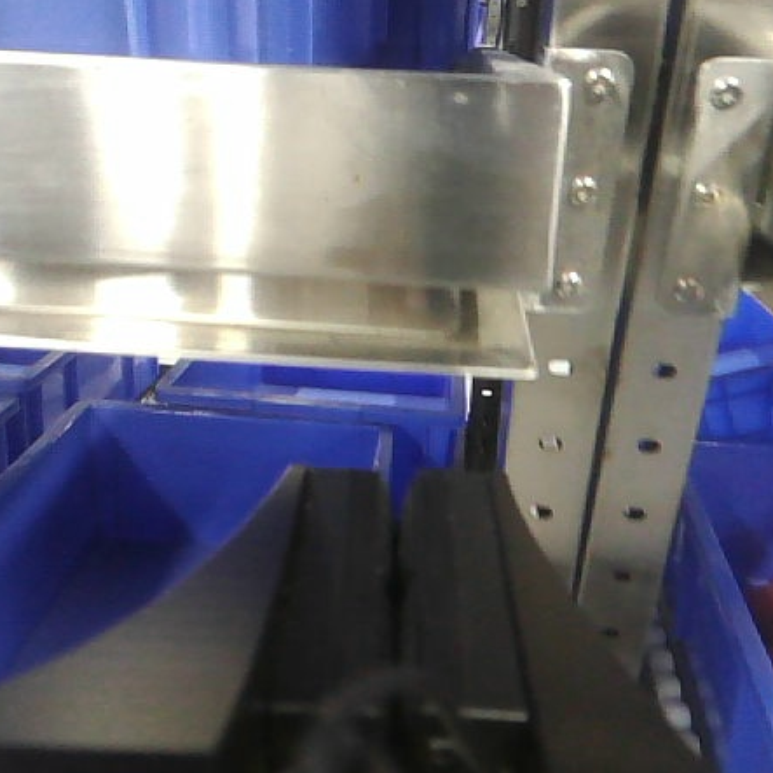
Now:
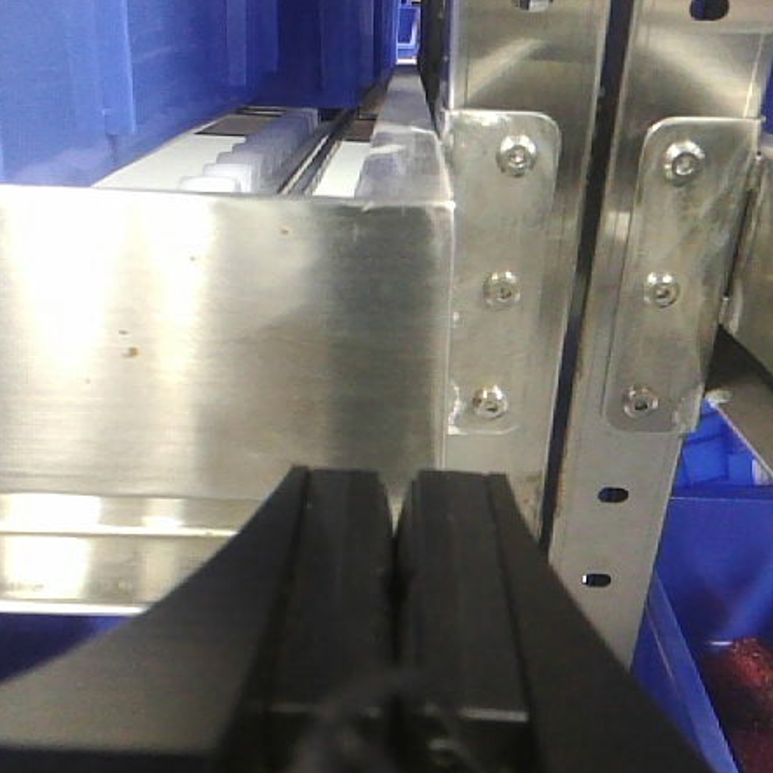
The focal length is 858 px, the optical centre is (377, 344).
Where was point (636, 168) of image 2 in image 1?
[689, 99]
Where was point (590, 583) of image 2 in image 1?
[642, 448]
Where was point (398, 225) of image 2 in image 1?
[527, 105]
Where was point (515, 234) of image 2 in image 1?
[595, 146]
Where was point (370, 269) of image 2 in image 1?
[506, 136]
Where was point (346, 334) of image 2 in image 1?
[487, 181]
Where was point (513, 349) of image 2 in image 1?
[590, 239]
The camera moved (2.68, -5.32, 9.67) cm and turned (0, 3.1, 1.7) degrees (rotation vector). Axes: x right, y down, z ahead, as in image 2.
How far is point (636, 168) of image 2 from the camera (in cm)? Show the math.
Same point in image 1: (689, 99)
Lens distortion: small
Without the rotation = (689, 99) rotated by (0, -3.1, -1.7) degrees = (630, 95)
Shift in y = 95 - 168 = -73 px
Pixels from centre = 95 - 344 = -249 px
Depth = (focal length * move down - pixels from centre * move ahead) / shift = (858 * (-5.32) - (-249) * 9.67) / (-73) = (-4564.56 - (-2407.83)) / (-73) = -2156.73 / (-73) = 29.5 cm
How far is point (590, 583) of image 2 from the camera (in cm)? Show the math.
Same point in image 1: (642, 448)
Lens distortion: small
Without the rotation = (642, 448) rotated by (0, -3.1, -1.7) degrees = (595, 439)
Shift in y = 439 - 583 = -144 px
Pixels from centre = 439 - 344 = 95 px
Depth = (focal length * move down - pixels from centre * move ahead) / shift = (858 * (-5.32) - 95 * 9.67) / (-144) = (-4564.56 - 918.65) / (-144) = -5483.21 / (-144) = 38.1 cm
